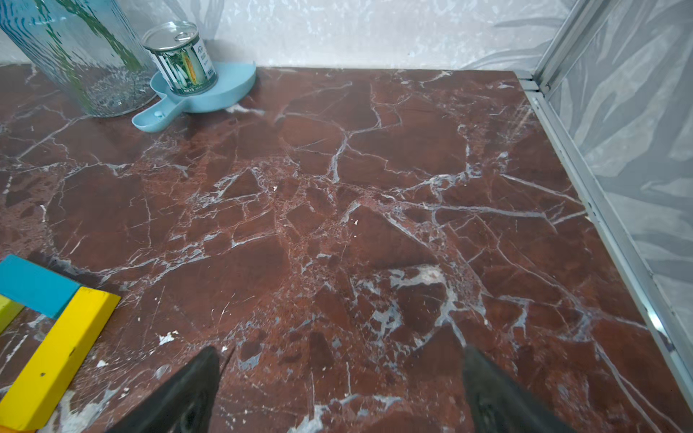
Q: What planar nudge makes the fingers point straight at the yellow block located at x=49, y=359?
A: 8.8 in to the left, then 3.4 in down.
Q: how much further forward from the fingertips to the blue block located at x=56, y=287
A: 4.0 in.
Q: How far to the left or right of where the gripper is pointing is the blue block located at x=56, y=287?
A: 9.9 in to the left.
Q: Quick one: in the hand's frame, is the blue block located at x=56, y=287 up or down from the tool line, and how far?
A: 2.4 in down.
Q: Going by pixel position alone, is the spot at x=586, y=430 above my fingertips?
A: No.
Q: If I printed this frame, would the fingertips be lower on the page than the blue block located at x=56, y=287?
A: Yes.
